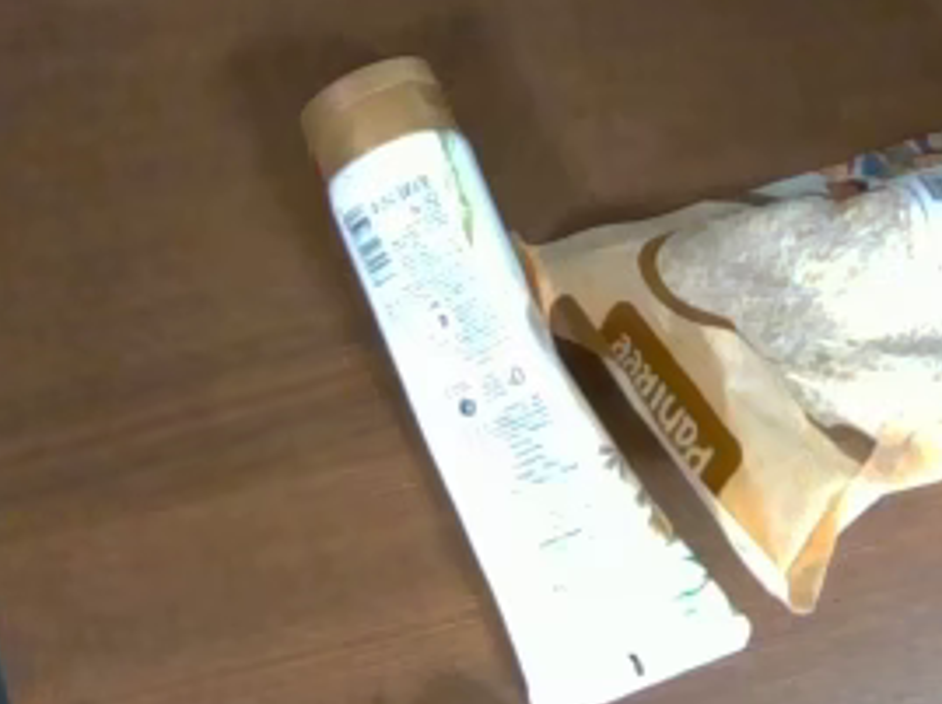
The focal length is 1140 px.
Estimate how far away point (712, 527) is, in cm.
39.0
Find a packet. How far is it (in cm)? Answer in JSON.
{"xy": [835, 327], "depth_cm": 38.5}
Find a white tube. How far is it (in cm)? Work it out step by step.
Location: (618, 611)
Opposite edges: (394, 60), (647, 684)
Span in the image = sqrt((647 - 394)**2 + (684 - 60)**2) = 673 px
True span ~ 20.7 cm
Distance from the camera = focal length * true span / span in the image = 1140 * 20.7 / 673 = 35.1 cm
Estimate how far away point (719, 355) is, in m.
0.35
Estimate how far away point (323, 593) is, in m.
0.37
